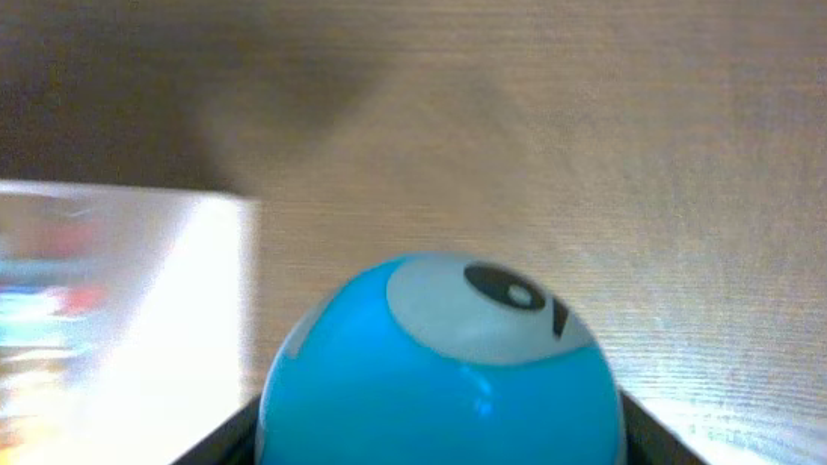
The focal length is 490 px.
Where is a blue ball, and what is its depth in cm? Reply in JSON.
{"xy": [465, 434], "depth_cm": 6.3}
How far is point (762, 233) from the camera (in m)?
0.21
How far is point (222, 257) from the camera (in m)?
0.23
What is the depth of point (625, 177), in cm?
21.6
